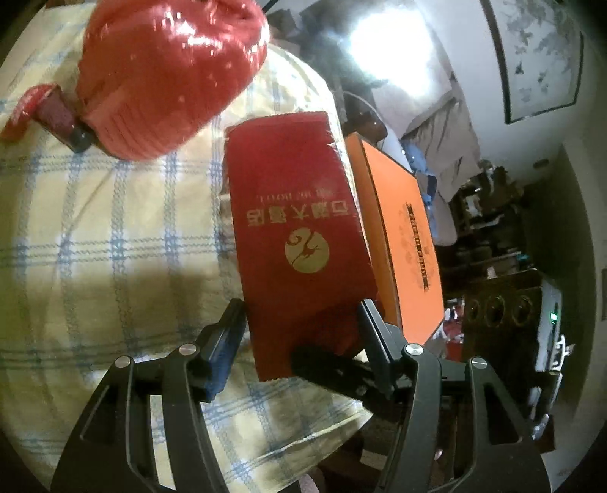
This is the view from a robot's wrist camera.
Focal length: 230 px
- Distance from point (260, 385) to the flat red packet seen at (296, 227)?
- 9.4 centimetres.
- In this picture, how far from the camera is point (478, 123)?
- 126.1 centimetres.
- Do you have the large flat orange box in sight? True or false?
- True.
